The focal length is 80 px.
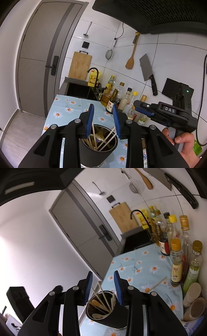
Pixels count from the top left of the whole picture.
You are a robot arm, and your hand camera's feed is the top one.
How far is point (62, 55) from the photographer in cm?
93.7

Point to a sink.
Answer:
(80,90)

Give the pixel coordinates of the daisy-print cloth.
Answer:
(62, 111)

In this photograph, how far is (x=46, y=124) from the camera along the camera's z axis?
29.2cm

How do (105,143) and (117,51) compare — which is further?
(117,51)

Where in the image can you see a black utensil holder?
[94,153]

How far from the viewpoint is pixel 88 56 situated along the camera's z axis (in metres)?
1.04

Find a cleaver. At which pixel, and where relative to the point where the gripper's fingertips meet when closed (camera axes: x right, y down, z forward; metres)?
(147,72), offset (0.280, -0.123, 0.322)

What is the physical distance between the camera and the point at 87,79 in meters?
1.15

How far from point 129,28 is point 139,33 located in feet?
0.89

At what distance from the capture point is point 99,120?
1.616ft

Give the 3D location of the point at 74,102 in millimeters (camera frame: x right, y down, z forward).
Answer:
(-238, 128, 608)

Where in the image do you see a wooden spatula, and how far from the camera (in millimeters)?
(132, 57), 626 millimeters

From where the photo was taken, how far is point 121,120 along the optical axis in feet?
0.28

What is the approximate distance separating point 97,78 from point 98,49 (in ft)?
1.40

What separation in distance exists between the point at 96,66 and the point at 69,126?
3.694ft

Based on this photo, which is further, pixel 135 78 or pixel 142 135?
pixel 135 78

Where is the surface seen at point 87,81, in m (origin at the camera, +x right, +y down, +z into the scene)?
(-0.244, -0.071, 1.166)

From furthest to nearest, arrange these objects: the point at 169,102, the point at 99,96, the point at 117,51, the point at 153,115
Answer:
the point at 117,51, the point at 99,96, the point at 169,102, the point at 153,115

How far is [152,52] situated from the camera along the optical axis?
0.43 meters

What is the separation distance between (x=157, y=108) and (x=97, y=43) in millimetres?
1119

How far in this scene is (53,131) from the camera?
0.189ft
